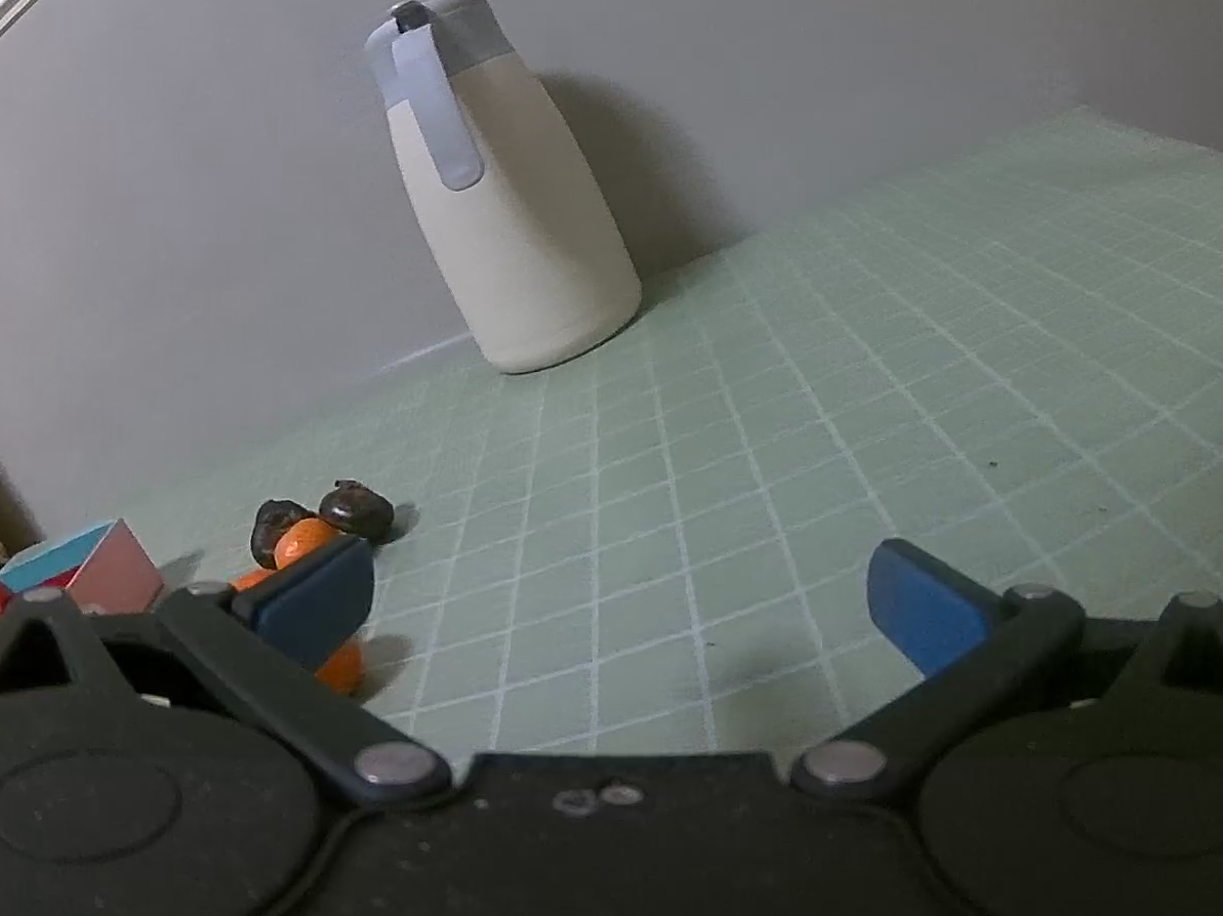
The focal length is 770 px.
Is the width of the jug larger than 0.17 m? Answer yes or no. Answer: no
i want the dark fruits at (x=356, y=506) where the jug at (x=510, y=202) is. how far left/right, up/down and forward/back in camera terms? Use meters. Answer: 0.069 m to the right / 0.180 m up / 0.099 m forward
